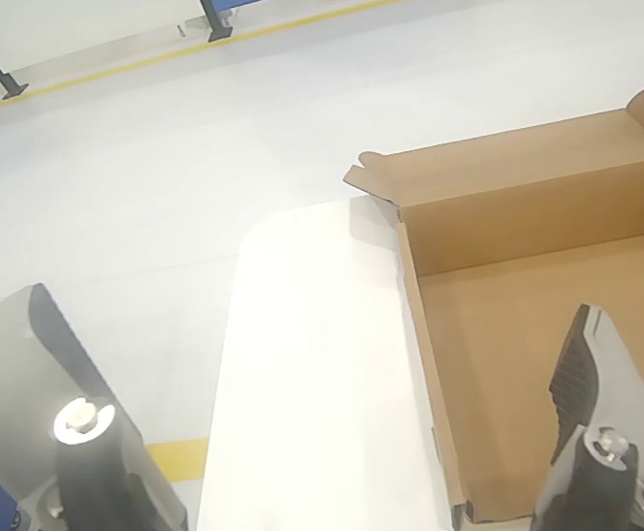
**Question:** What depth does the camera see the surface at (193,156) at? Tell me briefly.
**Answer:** The surface at (193,156) is at a depth of 2.10 meters.

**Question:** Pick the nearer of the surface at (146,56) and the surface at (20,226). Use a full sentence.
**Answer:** Weighing the surface at (146,56) against the surface at (20,226) for camera distance, the nearer is the surface at (20,226).

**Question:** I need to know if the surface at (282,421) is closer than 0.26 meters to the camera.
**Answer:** No.

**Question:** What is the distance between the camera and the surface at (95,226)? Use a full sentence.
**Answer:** The camera is separated from the surface at (95,226) by 1.93 meters.

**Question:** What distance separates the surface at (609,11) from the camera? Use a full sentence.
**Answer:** The estimated depth of the surface at (609,11) from the camera is 2.04 meters.

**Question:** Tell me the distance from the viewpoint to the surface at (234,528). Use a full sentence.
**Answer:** In camera coordinates, the surface at (234,528) has a depth of 0.30 meters.

